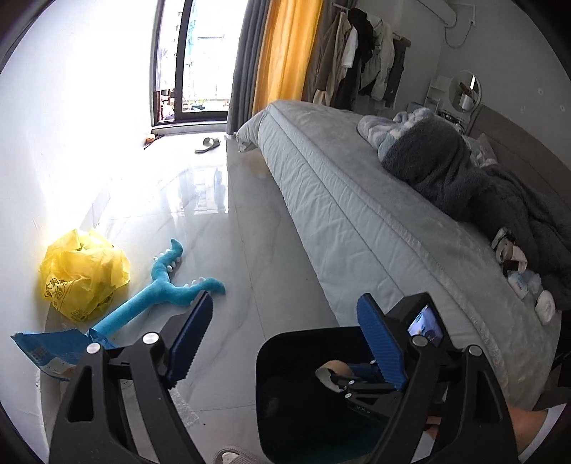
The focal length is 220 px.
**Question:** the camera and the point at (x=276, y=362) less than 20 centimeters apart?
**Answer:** No.

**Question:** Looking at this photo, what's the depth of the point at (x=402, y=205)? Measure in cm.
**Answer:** 34.7 centimeters.

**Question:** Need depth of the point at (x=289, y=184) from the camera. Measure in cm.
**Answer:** 67.1 centimeters.

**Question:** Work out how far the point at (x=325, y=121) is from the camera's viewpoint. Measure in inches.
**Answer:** 26.3 inches.

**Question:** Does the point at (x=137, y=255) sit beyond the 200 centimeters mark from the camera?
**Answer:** No.

